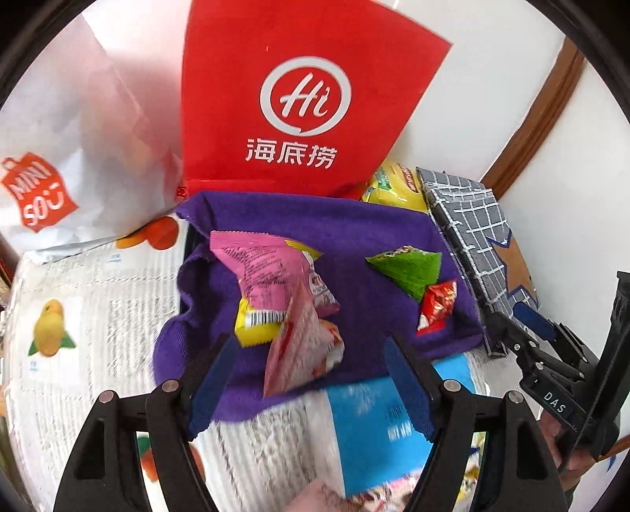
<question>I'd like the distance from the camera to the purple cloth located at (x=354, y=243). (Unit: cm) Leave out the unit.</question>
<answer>30.1</answer>
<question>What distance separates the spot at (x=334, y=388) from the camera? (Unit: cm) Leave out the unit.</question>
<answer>15.4</answer>
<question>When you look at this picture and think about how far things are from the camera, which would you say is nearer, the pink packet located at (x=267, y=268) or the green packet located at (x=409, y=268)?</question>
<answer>pink packet</answer>
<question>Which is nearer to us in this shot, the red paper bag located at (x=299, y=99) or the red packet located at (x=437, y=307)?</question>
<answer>red paper bag</answer>
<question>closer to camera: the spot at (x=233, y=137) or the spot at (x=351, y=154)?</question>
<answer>spot at (x=233, y=137)</answer>
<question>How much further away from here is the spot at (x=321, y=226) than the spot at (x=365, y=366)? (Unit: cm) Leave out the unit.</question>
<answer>8.1</answer>
